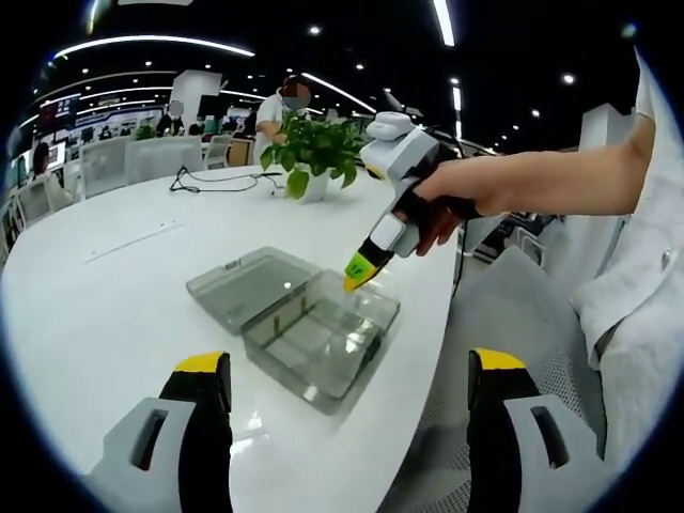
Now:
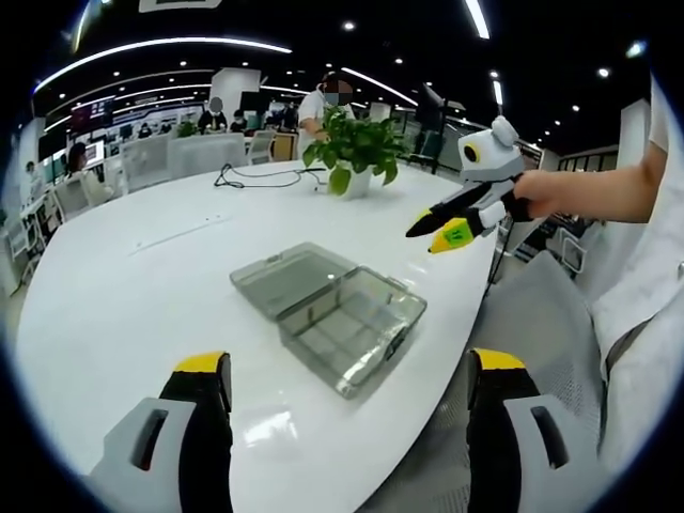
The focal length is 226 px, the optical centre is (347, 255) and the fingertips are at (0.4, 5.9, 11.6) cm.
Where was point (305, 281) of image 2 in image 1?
[266, 288]
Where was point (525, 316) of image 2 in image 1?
[500, 313]
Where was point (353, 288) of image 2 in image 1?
[318, 293]
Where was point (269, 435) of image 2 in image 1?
[250, 460]
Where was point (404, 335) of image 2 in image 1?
[380, 340]
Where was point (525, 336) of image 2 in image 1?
[504, 334]
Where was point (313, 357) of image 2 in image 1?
[285, 371]
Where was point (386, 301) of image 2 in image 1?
[355, 306]
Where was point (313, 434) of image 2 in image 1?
[298, 454]
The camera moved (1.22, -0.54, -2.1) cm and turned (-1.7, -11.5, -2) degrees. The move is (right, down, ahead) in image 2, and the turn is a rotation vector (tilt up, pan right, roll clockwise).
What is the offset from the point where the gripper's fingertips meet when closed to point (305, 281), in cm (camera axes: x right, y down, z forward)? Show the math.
Same point in image 1: (266, 288)
Lens distortion: too large to triangulate
Estimated depth ≈ 31.4 cm
Right of the camera = (x − centre x) × depth / focal length = (305 − 347) × 31.4 / 226 = -5.8 cm
Down from the camera = (y − centre y) × depth / focal length = (281 − 255) × 31.4 / 226 = 3.6 cm
Offset = (right, down, depth) − fingertips = (-5.8, 3.6, 31.4) − (0.4, 5.9, 11.6) = (-6.2, -2.3, 19.8) cm
Between the fingers? no
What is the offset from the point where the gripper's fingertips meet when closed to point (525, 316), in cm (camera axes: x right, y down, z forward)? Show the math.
Same point in image 1: (500, 313)
Lens distortion: too large to triangulate
Estimated depth ≈ 22.5 cm
Right of the camera ≈ 24.0 cm
Down from the camera ≈ 8.3 cm
Offset = (right, down, depth) − fingertips = (24.0, 8.3, 22.5) − (0.4, 5.9, 11.6) = (23.6, 2.4, 10.9) cm
Between the fingers? no
